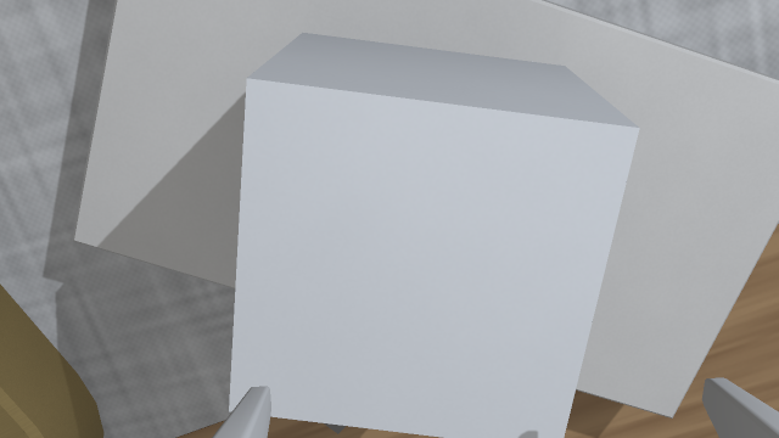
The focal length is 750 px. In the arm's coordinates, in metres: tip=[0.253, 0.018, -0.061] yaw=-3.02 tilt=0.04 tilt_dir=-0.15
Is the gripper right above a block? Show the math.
Block: pixel (421, 237)
Where the gripper would land: (473, 309)
Offset right in the image ≈ -0.009 m
Offset up in the image ≈ 0.014 m
Image right, in the arm's axes = (cos(yaw), sin(yaw)) = (cos(-3.02), sin(-3.02)) = (-0.993, -0.121)
Image up, in the arm's axes = (-sin(yaw), cos(yaw)) = (0.121, -0.993)
Move = offset right × image right + offset up × image up = -0.009 × (-0.993, -0.121) + 0.014 × (0.121, -0.993) = (0.011, -0.013) m
Target = tip + move = (0.253, 0.018) + (0.011, -0.013) = (0.264, 0.005) m
Distance to move = √(0.011² + (-0.013)²) = 0.017 m
Lined up (within 0.02 m)? 0.017 < 0.02, so yes
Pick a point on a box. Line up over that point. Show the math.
Box: pixel (668, 209)
Where the gripper would land: (473, 309)
Offset right in the image ≈ 0.055 m
Offset up in the image ≈ -0.004 m
Image right, in the arm's axes = (cos(yaw), sin(yaw)) = (cos(-3.02), sin(-3.02)) = (-0.993, -0.121)
Image up, in the arm's axes = (-sin(yaw), cos(yaw)) = (0.121, -0.993)
Move = offset right × image right + offset up × image up = 0.055 × (-0.993, -0.121) + (-0.004) × (0.121, -0.993) = (-0.055, -0.003) m
Target = tip + move = (0.253, 0.018) + (-0.055, -0.003) = (0.198, 0.015) m
Distance to move = √((-0.055)² + (-0.003)²) = 0.055 m
Lined up already (within 0.02 m)? 0.055 ≥ 0.02, so no
